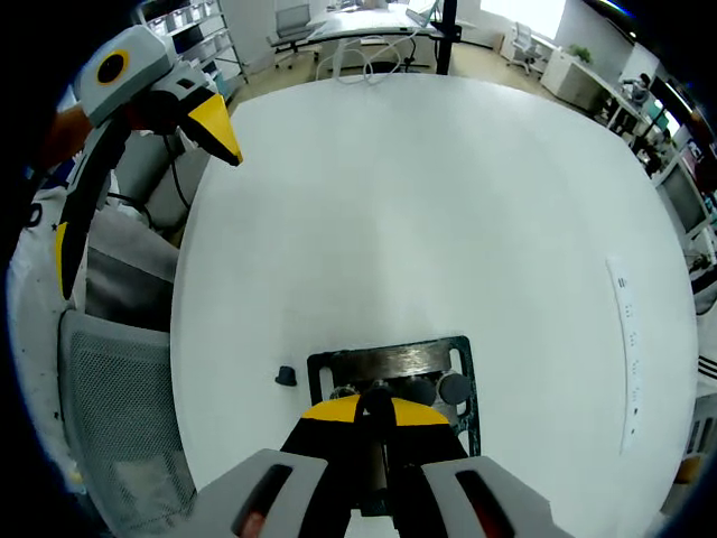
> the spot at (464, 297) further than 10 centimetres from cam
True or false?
true
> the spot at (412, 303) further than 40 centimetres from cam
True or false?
false
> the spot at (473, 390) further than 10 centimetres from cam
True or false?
true
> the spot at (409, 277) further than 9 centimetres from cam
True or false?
true
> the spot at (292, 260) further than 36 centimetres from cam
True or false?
false
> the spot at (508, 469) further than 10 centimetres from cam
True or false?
true
